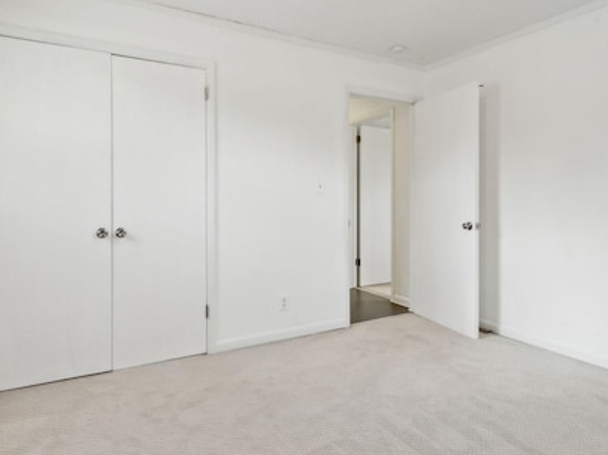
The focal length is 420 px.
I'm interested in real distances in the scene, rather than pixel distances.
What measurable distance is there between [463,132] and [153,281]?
8.52 ft

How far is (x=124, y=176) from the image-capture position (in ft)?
8.84

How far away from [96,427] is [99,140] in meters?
1.61

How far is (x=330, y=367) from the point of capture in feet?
9.15

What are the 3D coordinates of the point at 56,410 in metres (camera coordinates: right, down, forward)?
(-1.28, 0.94, 2.27)

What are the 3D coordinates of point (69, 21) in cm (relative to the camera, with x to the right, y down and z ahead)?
(-142, -126, 251)

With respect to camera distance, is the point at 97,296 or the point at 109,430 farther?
the point at 97,296

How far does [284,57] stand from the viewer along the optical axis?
126 inches

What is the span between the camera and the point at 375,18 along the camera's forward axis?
2879 millimetres

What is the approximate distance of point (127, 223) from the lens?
2.73 metres

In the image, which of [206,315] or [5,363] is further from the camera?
[206,315]

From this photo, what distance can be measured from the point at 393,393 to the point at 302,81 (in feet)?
7.72

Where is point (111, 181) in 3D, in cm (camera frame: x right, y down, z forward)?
(-121, -30, 266)

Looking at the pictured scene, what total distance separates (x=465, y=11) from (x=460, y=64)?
35.4 inches

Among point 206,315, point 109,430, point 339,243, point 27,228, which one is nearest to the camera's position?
point 109,430

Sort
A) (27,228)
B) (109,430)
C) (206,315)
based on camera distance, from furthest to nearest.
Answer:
(206,315), (27,228), (109,430)

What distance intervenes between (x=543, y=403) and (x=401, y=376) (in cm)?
78

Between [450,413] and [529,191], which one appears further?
[529,191]

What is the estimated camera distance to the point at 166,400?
2.36 metres

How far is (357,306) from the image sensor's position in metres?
4.39

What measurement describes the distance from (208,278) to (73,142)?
1.22 m

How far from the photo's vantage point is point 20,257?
247 centimetres

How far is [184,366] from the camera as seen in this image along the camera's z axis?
2.83 metres
